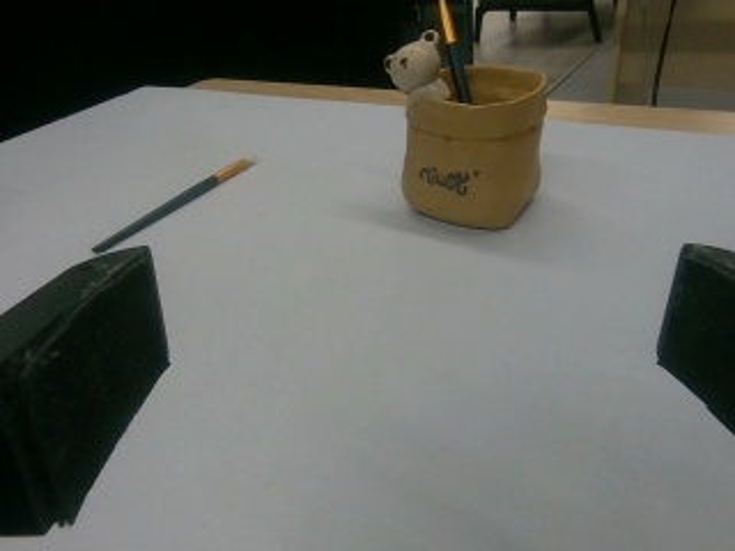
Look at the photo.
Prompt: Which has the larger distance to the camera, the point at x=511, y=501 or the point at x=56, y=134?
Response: point at x=56, y=134

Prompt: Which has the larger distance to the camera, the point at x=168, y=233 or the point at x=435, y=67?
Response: point at x=168, y=233

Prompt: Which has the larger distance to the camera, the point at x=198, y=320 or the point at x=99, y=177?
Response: point at x=99, y=177

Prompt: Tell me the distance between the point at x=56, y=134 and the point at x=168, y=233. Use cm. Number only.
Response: 37.0

